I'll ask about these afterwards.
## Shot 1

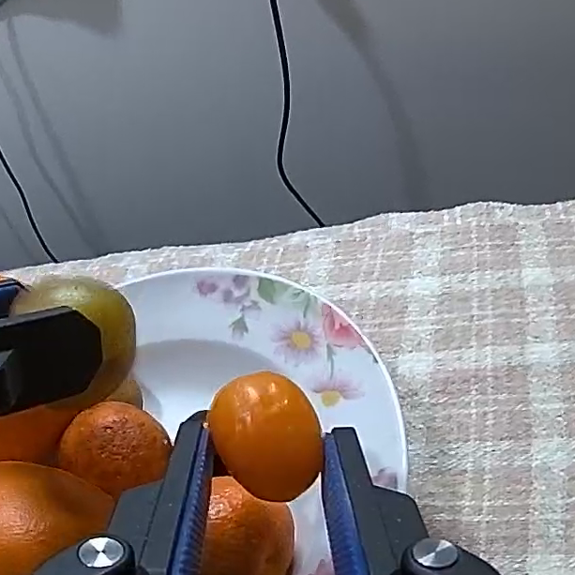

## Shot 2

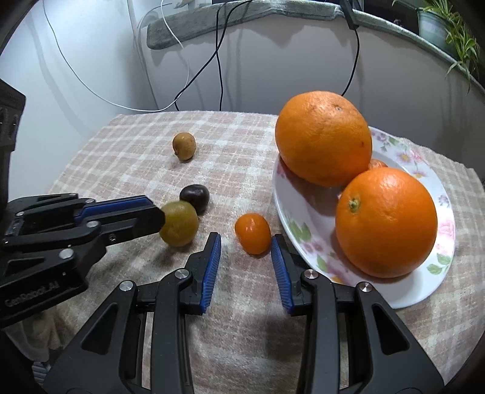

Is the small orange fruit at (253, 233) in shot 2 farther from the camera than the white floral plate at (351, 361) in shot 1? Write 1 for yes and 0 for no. 0
